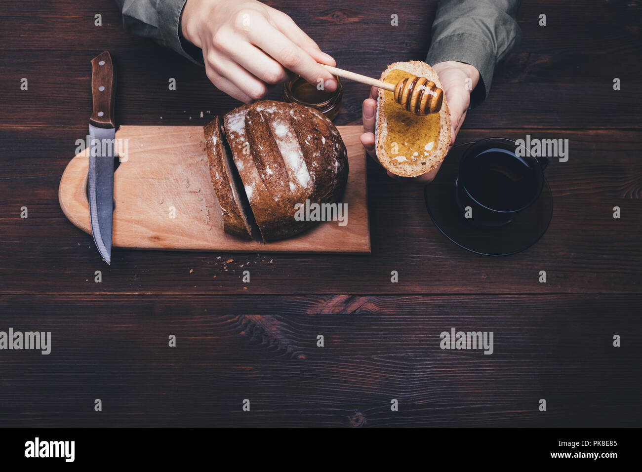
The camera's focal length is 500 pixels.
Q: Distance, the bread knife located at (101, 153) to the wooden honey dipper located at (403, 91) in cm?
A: 37.9
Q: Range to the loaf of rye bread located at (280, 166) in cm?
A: 55.6
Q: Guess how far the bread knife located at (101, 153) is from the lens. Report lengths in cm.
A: 62.1
